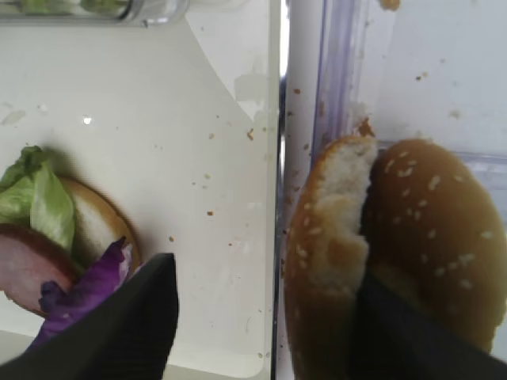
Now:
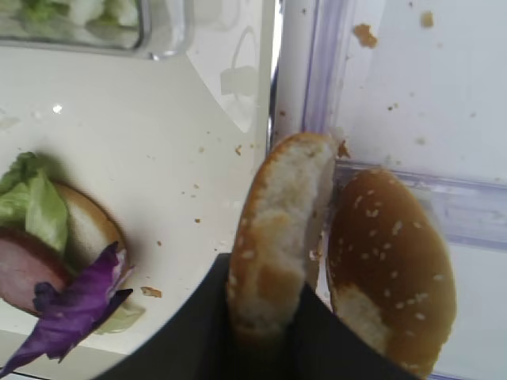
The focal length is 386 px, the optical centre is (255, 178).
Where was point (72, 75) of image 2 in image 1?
[74, 61]
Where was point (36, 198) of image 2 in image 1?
[40, 192]
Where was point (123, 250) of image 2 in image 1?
[129, 245]
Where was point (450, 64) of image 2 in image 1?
[485, 23]
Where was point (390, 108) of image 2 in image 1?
[418, 78]
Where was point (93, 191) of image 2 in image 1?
[101, 186]
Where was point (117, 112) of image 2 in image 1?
[121, 98]
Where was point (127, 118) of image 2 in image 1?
[131, 104]
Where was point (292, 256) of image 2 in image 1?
moved
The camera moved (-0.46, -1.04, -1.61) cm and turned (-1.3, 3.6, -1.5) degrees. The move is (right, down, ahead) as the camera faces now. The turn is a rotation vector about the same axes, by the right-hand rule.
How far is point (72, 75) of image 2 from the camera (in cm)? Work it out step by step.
In image 1: (74, 61)
Lens distortion: small
Corrected for the turn = (74, 61) rotated by (1.3, -3.6, 1.5) degrees = (45, 42)
Shift in y = 42 - 75 = -33 px
Pixels from centre = 42 - 178 = -136 px
Depth = (focal length · move down - pixels from centre · move ahead) / shift = (386 · (-1.04) - (-136) · (-1.61)) / (-33) = (-401.44 - 218.96) / (-33) = -620.4 / (-33) = 18.8 cm
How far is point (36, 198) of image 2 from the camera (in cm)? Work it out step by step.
In image 1: (40, 192)
Lens distortion: small
Corrected for the turn = (40, 192) rotated by (1.3, -3.6, 1.5) degrees = (7, 177)
Shift in x = 7 - 36 = -29 px
Pixels from centre = 7 - 255 = -248 px
Depth = (focal length · move right - pixels from centre · move ahead) / shift = (386 · (-0.46) - (-248) · (-1.61)) / (-29) = (-177.56 - 399.28) / (-29) = -576.84 / (-29) = 19.9 cm
